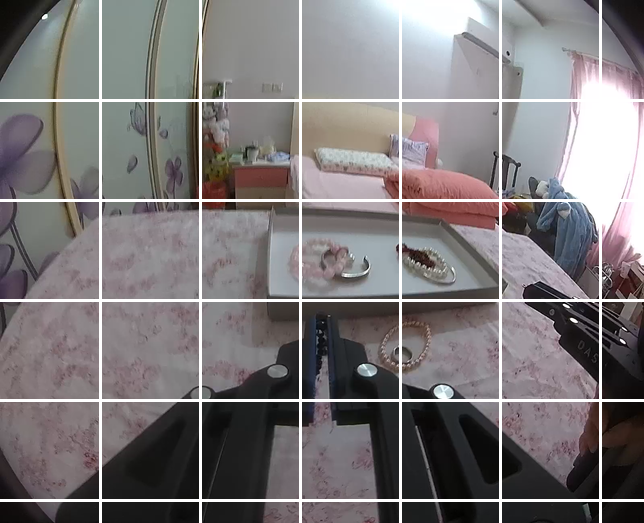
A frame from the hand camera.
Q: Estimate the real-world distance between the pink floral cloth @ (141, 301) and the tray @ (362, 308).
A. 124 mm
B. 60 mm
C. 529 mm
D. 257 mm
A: D
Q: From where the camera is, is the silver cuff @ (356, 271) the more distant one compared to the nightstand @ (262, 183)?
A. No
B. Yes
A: A
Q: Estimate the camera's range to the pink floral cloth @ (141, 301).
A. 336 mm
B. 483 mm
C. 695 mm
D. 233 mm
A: D
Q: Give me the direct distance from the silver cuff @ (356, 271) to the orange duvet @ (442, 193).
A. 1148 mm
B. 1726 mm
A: A
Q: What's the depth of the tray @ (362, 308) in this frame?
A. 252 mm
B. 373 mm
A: A
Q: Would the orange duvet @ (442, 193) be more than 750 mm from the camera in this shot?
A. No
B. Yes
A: B
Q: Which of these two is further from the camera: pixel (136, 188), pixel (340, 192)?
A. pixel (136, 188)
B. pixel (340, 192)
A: B
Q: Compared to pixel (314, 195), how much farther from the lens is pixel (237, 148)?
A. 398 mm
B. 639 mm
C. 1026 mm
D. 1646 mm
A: B
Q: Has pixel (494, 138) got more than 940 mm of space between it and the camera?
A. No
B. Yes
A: B
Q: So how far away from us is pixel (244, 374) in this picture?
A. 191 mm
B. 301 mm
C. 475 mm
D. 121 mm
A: A
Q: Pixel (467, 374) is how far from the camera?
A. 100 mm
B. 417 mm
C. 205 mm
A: C
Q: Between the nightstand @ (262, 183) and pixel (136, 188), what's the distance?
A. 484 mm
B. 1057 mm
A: B
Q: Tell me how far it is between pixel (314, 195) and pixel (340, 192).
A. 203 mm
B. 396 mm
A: A
